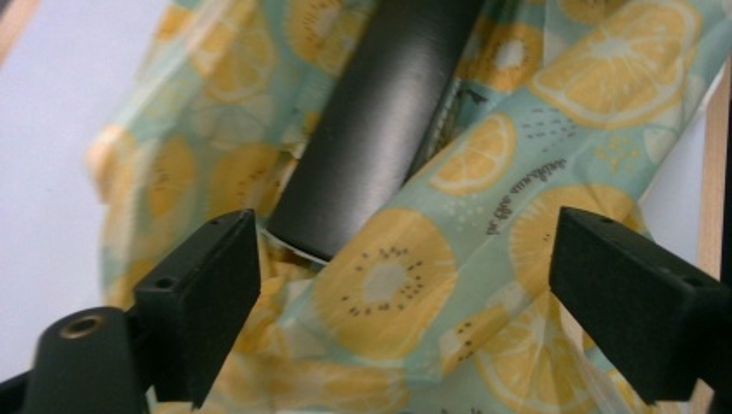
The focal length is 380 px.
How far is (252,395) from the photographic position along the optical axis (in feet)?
0.412

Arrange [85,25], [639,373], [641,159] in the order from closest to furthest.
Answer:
[639,373] → [641,159] → [85,25]

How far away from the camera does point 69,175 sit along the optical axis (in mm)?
263

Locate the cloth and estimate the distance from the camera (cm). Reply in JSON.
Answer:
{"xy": [389, 285], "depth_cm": 12.8}

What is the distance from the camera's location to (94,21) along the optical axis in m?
0.307

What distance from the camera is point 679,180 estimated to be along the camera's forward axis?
184 millimetres

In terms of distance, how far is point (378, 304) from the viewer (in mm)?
127

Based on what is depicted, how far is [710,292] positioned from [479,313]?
0.243ft

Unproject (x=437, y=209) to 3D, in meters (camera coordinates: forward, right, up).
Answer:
(0.130, 0.025, -0.001)

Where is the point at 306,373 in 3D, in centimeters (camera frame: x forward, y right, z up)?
(12.7, -2.0, -5.6)

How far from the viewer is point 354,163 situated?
0.518ft

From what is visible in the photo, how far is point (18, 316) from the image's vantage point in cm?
23.7

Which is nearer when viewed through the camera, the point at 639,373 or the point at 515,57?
the point at 639,373

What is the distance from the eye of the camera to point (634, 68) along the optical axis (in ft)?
0.486

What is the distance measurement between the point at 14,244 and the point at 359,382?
0.275 m

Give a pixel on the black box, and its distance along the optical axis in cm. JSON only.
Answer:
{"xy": [380, 121], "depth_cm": 16.1}

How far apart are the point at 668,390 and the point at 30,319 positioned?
31.7 centimetres

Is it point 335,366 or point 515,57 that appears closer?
point 335,366

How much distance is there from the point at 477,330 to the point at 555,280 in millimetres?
41
